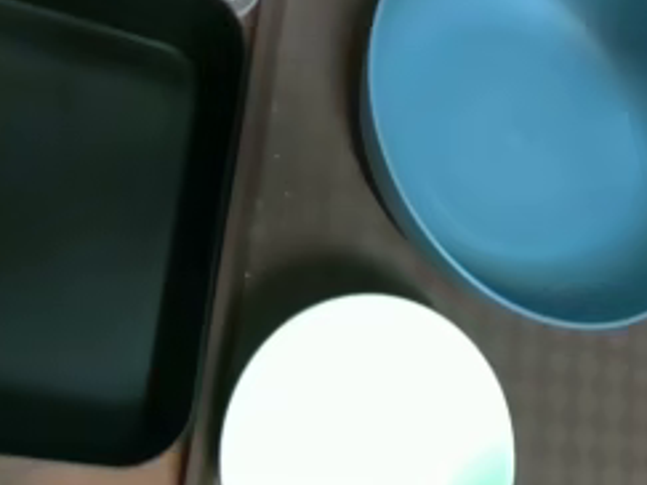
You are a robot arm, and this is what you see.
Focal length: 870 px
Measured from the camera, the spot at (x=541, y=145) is 429 mm away.
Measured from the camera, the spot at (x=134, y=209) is 354 mm away.
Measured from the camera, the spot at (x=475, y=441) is 349 mm away.
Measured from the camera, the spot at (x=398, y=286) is 389 mm away.
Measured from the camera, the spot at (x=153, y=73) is 369 mm away.
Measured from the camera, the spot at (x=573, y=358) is 417 mm away.
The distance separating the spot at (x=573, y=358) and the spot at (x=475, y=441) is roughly 94 mm.
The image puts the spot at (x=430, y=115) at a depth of 405 mm.
